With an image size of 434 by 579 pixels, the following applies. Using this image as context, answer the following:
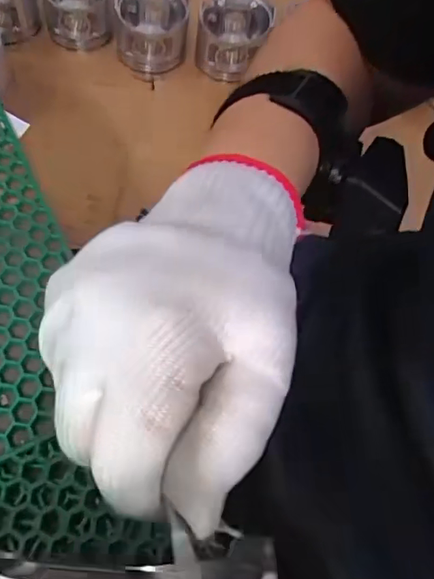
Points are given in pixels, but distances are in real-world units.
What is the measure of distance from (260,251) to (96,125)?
0.69 meters

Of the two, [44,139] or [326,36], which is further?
[44,139]

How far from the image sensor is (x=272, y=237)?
0.577 feet

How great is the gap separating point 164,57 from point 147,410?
29.77 inches

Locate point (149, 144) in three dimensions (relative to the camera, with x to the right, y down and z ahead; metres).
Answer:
(-0.110, -0.238, 0.803)

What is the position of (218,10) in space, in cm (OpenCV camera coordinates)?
(0.1, -43.6, 77.9)

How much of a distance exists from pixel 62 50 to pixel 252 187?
73.3 cm

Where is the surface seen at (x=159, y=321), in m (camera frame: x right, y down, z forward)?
(-0.016, 0.009, 0.135)

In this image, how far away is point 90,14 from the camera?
0.73 m

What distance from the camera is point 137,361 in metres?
0.13

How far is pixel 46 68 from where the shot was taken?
754 millimetres

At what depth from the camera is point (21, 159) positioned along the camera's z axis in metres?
0.30

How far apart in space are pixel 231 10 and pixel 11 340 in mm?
725

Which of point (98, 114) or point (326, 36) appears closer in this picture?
point (326, 36)

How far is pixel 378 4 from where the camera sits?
27.1cm

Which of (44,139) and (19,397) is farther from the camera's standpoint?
(44,139)

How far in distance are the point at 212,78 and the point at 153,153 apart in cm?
15.2

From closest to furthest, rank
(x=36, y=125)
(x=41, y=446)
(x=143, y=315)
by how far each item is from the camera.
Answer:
(x=143, y=315) → (x=41, y=446) → (x=36, y=125)

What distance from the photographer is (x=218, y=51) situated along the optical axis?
0.76 m

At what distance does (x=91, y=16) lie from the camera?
0.73 metres

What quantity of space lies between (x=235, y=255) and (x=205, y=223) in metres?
0.02

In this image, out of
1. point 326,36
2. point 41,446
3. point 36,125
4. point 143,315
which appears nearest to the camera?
point 143,315

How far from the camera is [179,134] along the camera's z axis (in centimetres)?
81.0
